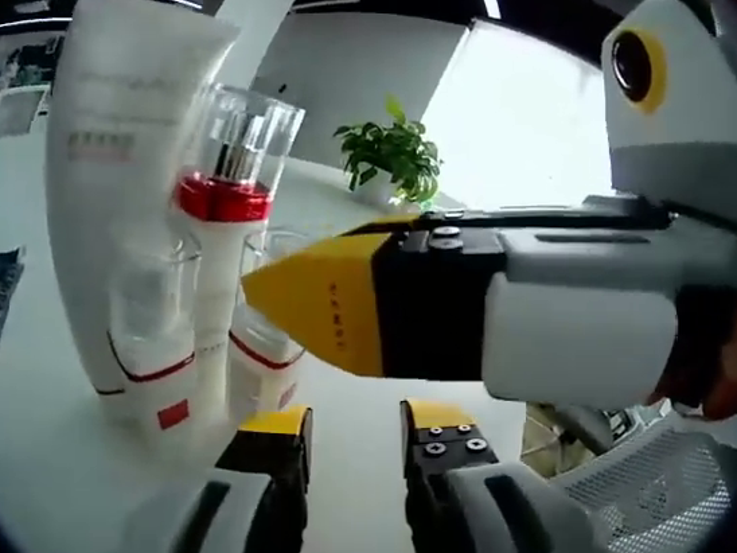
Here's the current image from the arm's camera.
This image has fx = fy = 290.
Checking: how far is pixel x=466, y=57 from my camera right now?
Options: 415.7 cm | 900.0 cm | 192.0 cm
192.0 cm
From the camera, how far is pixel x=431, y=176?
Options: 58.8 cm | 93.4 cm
93.4 cm
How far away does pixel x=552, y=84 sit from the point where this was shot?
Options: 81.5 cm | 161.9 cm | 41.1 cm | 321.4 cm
161.9 cm
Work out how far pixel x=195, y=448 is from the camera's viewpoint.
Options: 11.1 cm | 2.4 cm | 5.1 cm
11.1 cm
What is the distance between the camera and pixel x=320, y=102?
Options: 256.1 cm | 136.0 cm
256.1 cm
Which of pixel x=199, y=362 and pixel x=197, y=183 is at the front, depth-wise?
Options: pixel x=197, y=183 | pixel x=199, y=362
pixel x=197, y=183
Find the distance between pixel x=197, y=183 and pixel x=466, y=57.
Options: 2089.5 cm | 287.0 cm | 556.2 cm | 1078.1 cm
287.0 cm
